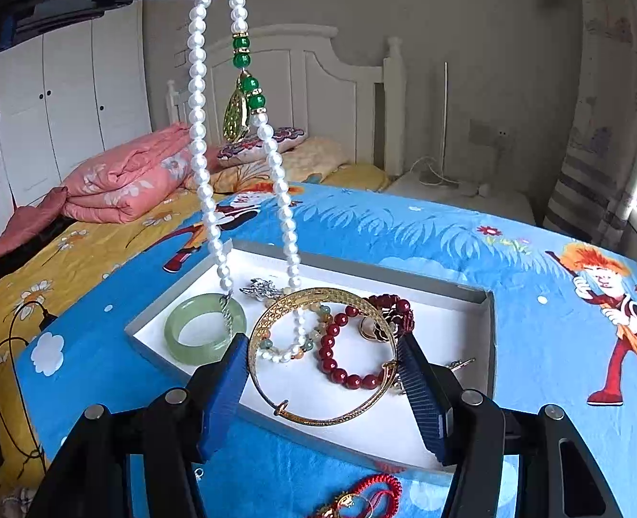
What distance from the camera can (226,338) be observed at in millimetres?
224

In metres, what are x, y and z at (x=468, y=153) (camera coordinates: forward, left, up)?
(0.973, -0.572, 0.407)

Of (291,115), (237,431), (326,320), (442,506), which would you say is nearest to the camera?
(442,506)

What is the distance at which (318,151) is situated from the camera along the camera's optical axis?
3.624 feet

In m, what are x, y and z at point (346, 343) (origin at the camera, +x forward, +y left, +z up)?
(0.236, -0.023, -0.070)

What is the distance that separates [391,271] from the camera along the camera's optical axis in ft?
0.888

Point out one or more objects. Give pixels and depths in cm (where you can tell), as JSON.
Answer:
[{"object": "blue bedsheet", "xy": [537, 285], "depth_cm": 27.7}, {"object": "jade bangle", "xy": [204, 328]}, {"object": "gold bangle", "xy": [319, 358]}, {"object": "pearl necklace", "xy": [200, 141]}, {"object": "red bead bracelet", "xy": [350, 347]}, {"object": "white tray", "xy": [465, 328], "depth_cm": 23.6}]

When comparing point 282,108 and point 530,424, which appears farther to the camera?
point 282,108

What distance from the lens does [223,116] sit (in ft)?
4.795

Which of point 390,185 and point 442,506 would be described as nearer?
point 442,506

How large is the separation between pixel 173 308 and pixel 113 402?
113 millimetres

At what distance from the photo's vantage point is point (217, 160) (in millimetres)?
1187

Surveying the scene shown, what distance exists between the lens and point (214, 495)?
133 millimetres

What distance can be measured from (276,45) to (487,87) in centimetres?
92.2

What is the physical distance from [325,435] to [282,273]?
18.6 centimetres

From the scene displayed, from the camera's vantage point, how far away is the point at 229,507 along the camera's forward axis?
0.127 meters

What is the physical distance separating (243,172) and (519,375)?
3.354 feet

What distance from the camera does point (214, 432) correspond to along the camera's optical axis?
0.070 meters
